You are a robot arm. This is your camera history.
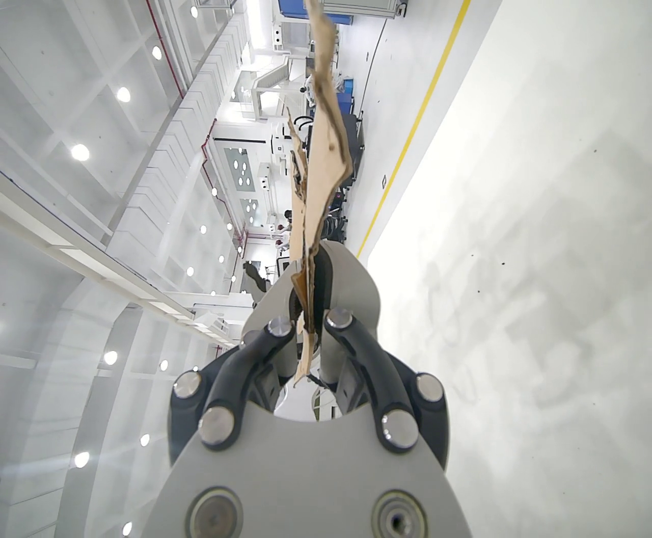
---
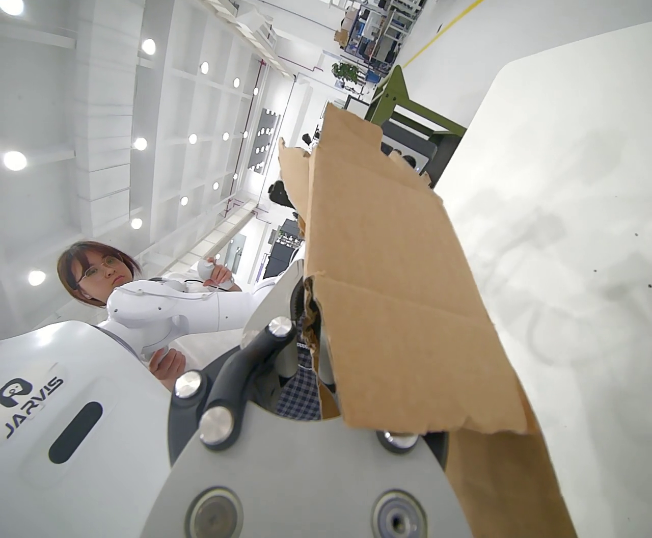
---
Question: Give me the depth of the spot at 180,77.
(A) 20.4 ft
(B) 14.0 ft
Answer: (B) 14.0 ft

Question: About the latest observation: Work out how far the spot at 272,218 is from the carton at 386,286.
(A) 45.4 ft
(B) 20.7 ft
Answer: (B) 20.7 ft

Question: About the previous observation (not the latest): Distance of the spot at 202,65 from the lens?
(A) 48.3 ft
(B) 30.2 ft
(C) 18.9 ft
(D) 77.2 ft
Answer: (C) 18.9 ft

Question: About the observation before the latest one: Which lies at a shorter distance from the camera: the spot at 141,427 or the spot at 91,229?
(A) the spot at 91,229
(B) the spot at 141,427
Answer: (A) the spot at 91,229

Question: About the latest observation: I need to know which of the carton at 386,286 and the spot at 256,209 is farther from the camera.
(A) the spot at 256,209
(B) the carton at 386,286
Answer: (A) the spot at 256,209

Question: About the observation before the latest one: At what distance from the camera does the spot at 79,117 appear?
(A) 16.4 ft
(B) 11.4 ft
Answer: (B) 11.4 ft

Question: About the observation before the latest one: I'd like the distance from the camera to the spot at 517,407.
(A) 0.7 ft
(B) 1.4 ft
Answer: (A) 0.7 ft

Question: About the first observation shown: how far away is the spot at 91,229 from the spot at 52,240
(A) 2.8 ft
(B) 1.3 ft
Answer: (A) 2.8 ft

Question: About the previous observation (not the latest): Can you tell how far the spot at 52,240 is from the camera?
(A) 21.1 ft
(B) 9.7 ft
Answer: (B) 9.7 ft

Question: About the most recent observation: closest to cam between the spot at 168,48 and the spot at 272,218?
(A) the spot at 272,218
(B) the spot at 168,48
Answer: (B) the spot at 168,48

